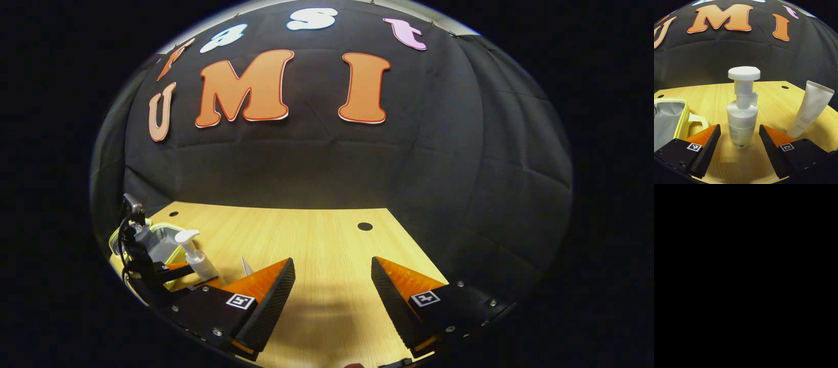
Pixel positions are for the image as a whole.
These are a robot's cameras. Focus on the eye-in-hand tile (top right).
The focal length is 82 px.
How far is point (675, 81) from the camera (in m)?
0.44
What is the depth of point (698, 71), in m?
0.44
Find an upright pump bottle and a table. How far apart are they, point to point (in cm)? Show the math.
Upright pump bottle: pixel (742, 112), depth ≈ 10.1 cm
Table: pixel (775, 102), depth ≈ 32.3 cm
Gap across the image ≈ 15.2 cm
Depth gap = 32.3 − 10.1 = 22.2 cm
Total distance = √(gap across the image² + depth gap²) = √(15.2² + 22.2²) = 26.9 cm
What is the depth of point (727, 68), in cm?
46.7
